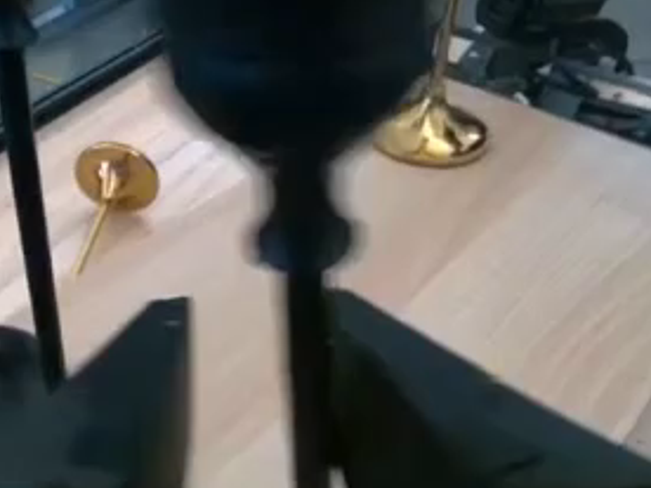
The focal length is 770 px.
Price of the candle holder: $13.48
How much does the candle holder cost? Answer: The candle holder costs $13.48.
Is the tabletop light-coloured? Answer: Yes, the tabletop is a light wood colour.
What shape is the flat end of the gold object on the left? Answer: A round disc
Is the distance from the camera to pixel (5, 310) smaller than the distance from the camera to the black candle stick holder @ (293, 119)? Write 1 for yes and 0 for no. Answer: 0
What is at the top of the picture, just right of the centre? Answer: It is a shiny gold stand with a round base and a thin stem.
